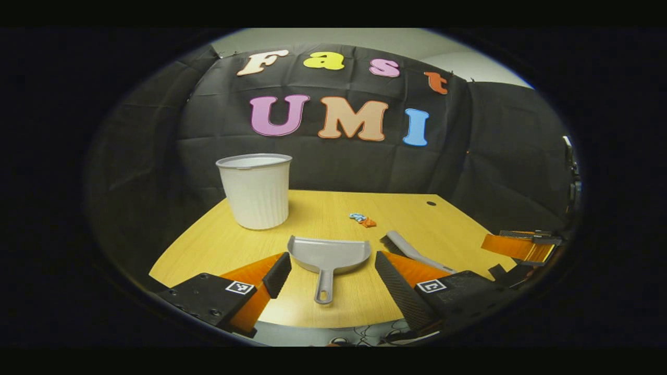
Measure the straight-line distance from the spot at (298, 265) to the spot at (321, 158).
Options: 31.4 in | 13.2 in | 20.3 in
Answer: 20.3 in
How much distance separates the camera from the spot at (298, 265)?
Options: 7.6 in | 12.3 in
Answer: 12.3 in
Camera-to-spot at (321, 158) range?
Options: 17.2 in | 27.7 in
Answer: 27.7 in
